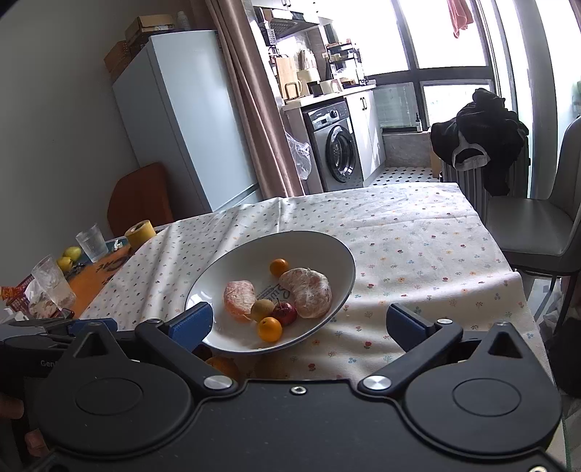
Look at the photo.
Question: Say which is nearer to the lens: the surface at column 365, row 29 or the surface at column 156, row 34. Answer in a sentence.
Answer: In the depth comparison of the surface at column 365, row 29 and the surface at column 156, row 34, the closer one is the surface at column 156, row 34.

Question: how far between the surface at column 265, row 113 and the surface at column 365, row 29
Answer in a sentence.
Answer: The surface at column 265, row 113 and the surface at column 365, row 29 sit about 77 inches from each other.

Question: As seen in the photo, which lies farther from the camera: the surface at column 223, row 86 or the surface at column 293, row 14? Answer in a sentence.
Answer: As for the surface at column 223, row 86 and the surface at column 293, row 14, the farther away is the surface at column 293, row 14.

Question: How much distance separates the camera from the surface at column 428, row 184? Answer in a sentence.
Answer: The z-distance from the camera to the surface at column 428, row 184 is 19 inches.

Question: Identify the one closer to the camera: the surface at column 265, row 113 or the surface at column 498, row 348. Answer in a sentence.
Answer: In the depth comparison of the surface at column 265, row 113 and the surface at column 498, row 348, the closer one is the surface at column 498, row 348.

